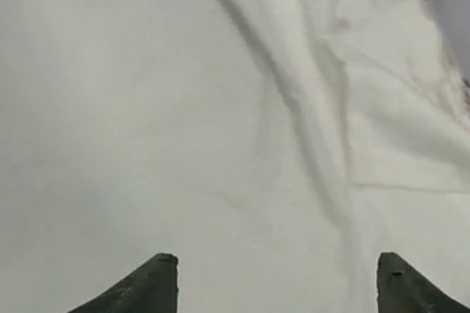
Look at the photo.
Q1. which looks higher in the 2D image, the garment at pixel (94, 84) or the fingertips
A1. the garment at pixel (94, 84)

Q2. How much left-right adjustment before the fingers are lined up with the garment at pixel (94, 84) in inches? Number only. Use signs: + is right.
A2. -4.7

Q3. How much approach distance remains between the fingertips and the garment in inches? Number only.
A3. 7.7

